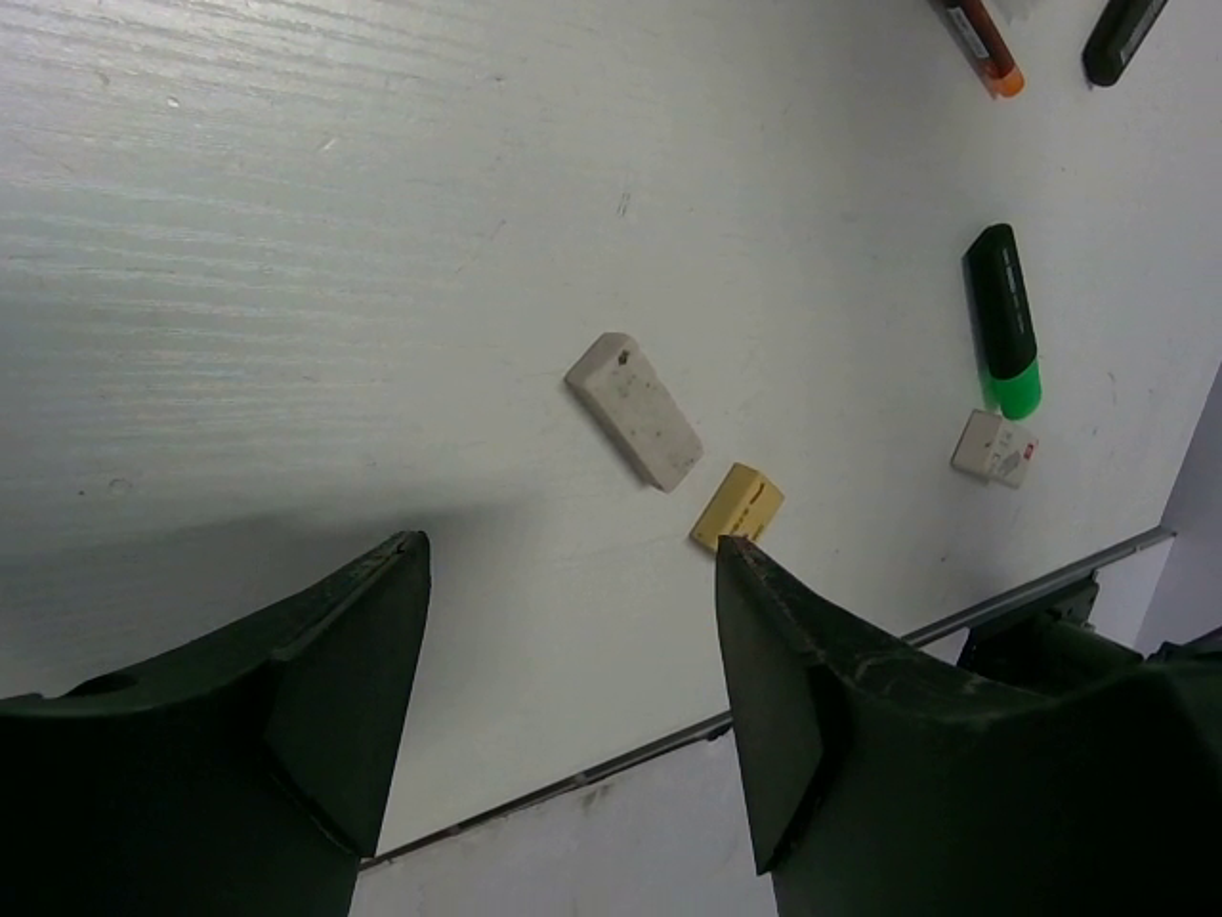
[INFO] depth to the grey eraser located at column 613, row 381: 21.5 centimeters
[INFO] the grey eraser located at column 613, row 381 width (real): 2.2 centimeters
